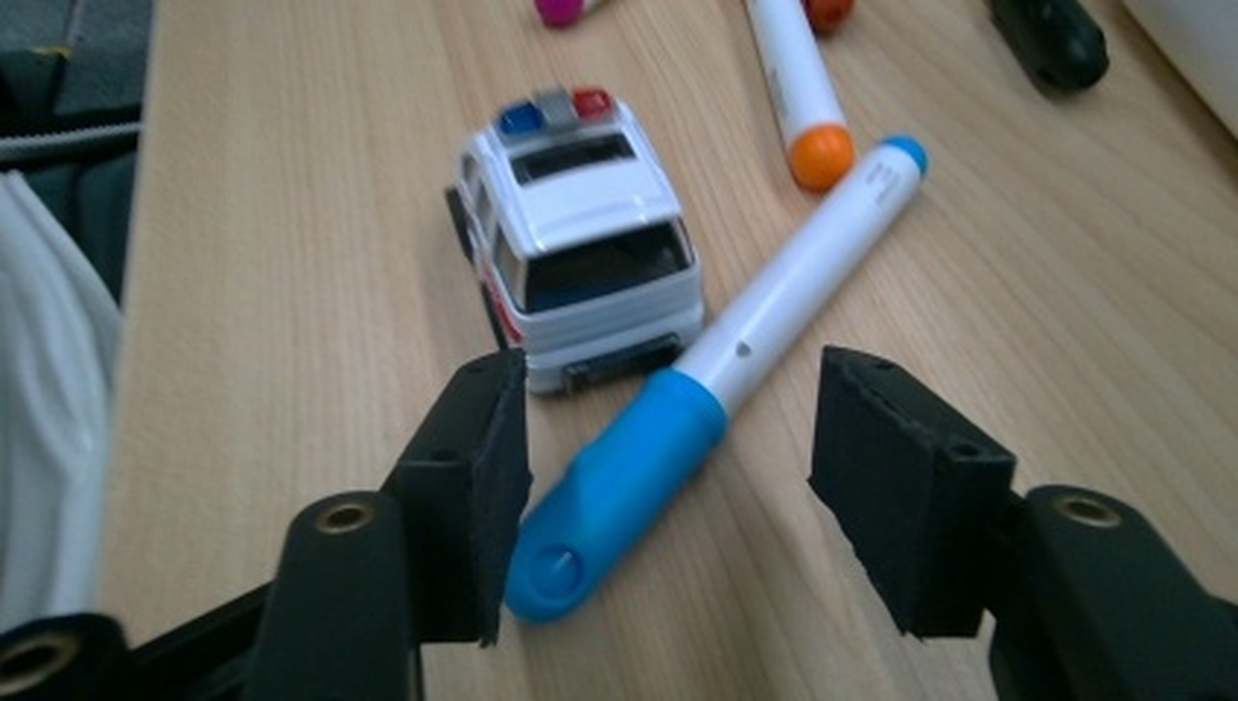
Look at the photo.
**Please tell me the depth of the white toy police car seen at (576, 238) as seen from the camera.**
~10 centimeters.

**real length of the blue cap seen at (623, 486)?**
~5 centimeters.

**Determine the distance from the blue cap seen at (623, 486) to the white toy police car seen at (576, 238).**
~4 centimeters.

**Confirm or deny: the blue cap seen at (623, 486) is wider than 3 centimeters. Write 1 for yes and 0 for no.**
0

